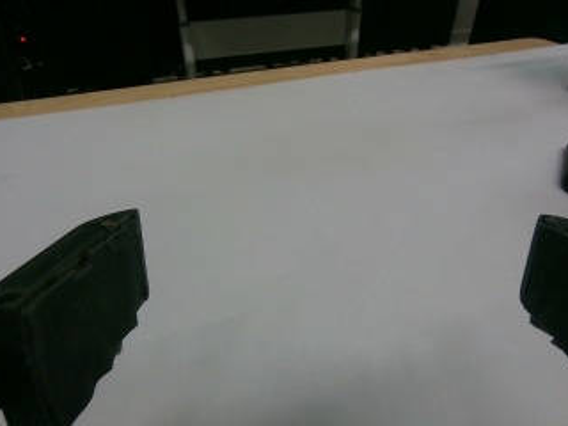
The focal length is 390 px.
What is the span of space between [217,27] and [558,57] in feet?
4.687

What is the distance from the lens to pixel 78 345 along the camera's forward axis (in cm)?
7.0

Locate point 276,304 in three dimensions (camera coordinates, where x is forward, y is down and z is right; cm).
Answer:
(18.4, 4.4, -0.4)

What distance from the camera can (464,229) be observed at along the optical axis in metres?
0.222

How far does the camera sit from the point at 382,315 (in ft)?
0.583

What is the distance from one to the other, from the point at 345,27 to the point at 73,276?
1.958 metres

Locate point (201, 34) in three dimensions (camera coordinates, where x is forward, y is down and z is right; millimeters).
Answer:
(1614, -743, -342)

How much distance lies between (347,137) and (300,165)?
0.057 meters

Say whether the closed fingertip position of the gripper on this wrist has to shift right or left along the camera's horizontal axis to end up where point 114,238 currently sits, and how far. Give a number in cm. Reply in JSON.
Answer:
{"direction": "left", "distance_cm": 4.9}

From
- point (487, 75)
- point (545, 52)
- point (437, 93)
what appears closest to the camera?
point (437, 93)

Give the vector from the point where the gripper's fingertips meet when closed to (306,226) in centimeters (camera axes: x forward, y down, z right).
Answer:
(11.5, 0.0, -0.1)

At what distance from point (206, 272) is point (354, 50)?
183.7 cm

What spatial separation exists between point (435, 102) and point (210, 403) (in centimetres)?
33.1

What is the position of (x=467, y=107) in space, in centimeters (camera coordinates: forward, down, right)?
(35.7, -10.0, 17.4)

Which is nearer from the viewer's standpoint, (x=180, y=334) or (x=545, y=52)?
(x=180, y=334)

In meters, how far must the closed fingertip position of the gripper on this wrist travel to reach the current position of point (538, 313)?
0.055

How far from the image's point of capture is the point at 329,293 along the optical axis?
0.618 ft

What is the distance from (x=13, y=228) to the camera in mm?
231

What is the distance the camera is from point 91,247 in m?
0.076

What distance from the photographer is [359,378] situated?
15.4 cm

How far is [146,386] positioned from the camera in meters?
0.154

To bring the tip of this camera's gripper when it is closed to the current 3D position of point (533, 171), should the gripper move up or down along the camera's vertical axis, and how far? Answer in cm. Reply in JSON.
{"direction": "up", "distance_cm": 3.8}

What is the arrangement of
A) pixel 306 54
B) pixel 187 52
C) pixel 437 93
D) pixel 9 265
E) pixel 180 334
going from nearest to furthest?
1. pixel 180 334
2. pixel 9 265
3. pixel 437 93
4. pixel 187 52
5. pixel 306 54

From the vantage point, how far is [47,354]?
6.2cm

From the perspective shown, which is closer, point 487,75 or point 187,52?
point 487,75

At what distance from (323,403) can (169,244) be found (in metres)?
0.120

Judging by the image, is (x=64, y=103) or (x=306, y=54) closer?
(x=64, y=103)
